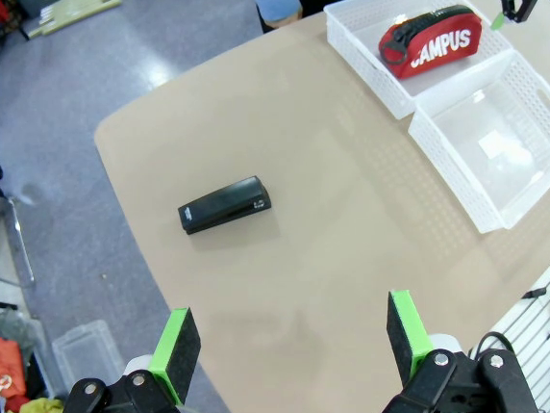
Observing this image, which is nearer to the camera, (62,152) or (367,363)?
(367,363)

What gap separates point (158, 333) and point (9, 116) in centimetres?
162.2

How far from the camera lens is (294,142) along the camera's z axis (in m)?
0.502

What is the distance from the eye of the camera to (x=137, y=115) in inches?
20.63

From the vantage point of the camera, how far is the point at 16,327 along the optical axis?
3.600ft

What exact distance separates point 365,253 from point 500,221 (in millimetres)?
188

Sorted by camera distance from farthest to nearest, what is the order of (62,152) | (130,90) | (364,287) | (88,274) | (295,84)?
(130,90) → (62,152) → (88,274) → (295,84) → (364,287)

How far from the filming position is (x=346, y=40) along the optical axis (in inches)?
19.44

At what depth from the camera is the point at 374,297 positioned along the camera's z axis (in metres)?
0.432

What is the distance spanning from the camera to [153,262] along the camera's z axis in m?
0.451

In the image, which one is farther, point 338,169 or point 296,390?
point 338,169

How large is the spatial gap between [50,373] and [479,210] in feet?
5.194

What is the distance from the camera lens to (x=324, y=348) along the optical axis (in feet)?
1.356

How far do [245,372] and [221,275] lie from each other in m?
0.129

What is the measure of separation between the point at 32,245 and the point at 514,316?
1.847 m

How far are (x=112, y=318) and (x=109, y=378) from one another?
264 millimetres

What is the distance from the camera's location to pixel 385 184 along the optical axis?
1.575 ft

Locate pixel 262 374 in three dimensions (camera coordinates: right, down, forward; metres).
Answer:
(-0.014, 0.212, 0.404)

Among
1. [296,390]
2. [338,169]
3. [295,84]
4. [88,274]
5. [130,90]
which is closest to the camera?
[296,390]

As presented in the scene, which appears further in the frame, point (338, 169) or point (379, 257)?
point (338, 169)

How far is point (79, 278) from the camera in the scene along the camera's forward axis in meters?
1.345

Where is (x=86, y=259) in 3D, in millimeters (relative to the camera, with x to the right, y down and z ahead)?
(-832, 233, 1372)

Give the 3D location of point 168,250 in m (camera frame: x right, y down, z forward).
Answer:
(-0.144, 0.060, 0.456)
